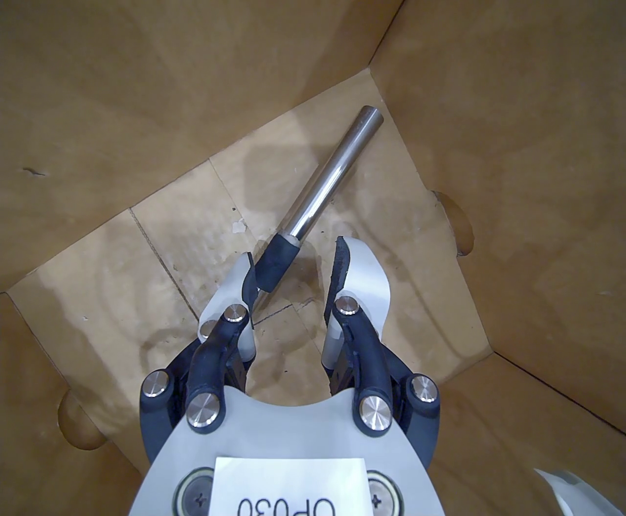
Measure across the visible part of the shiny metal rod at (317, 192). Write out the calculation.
Actual span ≈ 9.5 cm
Opposite edges: (286, 238), (376, 109)
Apparent span = sqrt((376 - 286)^2 + (238 - 109)^2) = 157 px
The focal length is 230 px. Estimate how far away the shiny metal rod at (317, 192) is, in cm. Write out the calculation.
Distance = focal length * actual span / apparent span = 230 * 9.5 / 157 = 13.9 cm
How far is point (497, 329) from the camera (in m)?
0.149
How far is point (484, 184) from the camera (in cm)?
10.6
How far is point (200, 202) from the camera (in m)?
0.146
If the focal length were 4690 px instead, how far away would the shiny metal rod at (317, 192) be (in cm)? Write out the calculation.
Distance = focal length * actual span / apparent span = 4690 * 9.5 / 157 = 283.8 cm
